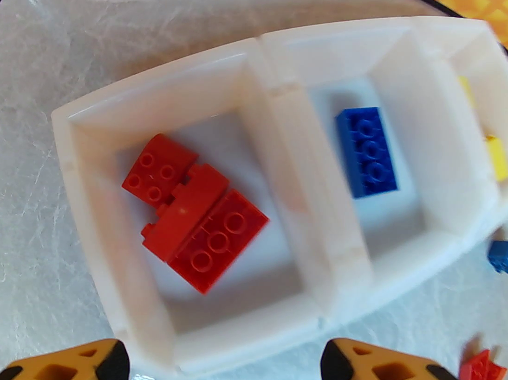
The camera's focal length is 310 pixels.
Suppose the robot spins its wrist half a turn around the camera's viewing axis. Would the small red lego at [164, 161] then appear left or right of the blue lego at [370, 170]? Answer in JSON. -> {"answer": "right"}
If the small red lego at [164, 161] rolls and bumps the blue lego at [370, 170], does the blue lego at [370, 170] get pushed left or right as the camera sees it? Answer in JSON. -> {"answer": "right"}
